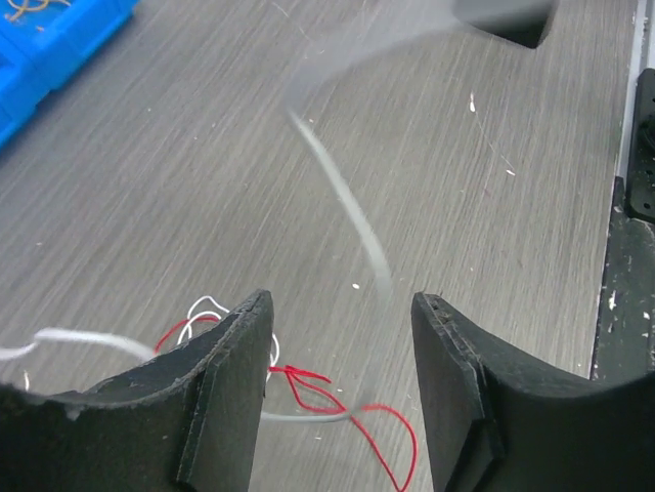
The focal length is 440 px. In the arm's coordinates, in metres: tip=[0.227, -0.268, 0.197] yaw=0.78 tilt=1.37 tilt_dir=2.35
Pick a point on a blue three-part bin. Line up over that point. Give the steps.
Blue three-part bin: pixel (3, 56)
Spot straight below the gripper: (340, 399)
Gap right in the image ≈ -0.275 m
Gap up in the image ≈ 0.245 m
Image right, in the arm's axes = (cos(yaw), sin(yaw)) = (cos(0.78), sin(0.78)) = (0.711, 0.703)
Image up, in the arm's axes = (-sin(yaw), cos(yaw)) = (-0.703, 0.711)
Move = gap right * image right + gap up * image up = -0.275 * (0.711, 0.703) + 0.245 * (-0.703, 0.711) = (-0.368, -0.019) m
Target = tip + move = (0.227, -0.268) + (-0.368, -0.019) = (-0.141, -0.287) m
Length of the move = sqrt((-0.368)^2 + (-0.019)^2) = 0.368 m
Lined up to begin with (within 0.02 m)? 0.368 >= 0.02, so no
